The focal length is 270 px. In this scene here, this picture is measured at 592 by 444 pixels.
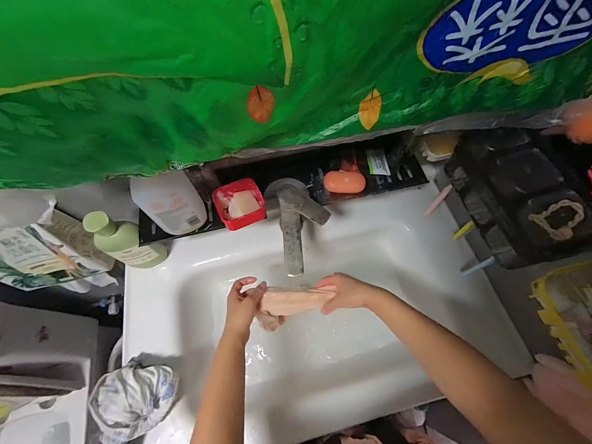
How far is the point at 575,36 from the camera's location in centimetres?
23.6

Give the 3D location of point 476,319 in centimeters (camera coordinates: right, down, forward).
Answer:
(39.5, 21.4, 59.2)

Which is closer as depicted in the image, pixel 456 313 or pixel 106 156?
pixel 106 156

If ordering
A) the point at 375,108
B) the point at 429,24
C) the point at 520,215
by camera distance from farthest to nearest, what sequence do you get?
the point at 520,215 → the point at 375,108 → the point at 429,24

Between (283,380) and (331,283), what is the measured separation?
282mm

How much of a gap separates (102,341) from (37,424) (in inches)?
12.67

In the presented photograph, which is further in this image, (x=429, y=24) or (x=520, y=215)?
(x=520, y=215)

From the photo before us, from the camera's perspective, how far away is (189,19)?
0.15m

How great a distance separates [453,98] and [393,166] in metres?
0.29

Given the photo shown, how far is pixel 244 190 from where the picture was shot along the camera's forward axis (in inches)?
21.28

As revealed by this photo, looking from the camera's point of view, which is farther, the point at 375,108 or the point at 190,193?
the point at 190,193

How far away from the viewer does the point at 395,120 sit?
1.005ft

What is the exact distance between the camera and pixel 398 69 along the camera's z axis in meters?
0.26

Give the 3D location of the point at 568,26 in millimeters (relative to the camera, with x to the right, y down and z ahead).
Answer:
(232, -167, 230)

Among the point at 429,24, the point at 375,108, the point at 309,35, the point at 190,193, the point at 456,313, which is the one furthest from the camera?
the point at 456,313

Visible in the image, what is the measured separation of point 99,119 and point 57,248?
491 mm

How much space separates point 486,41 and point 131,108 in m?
0.30

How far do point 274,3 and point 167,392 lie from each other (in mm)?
593

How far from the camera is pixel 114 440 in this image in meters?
0.47

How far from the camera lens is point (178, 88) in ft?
0.62

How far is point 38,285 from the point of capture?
23.69 inches

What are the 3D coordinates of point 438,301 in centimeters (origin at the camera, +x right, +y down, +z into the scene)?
(34.1, 19.1, 64.5)

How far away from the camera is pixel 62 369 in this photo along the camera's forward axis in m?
0.82
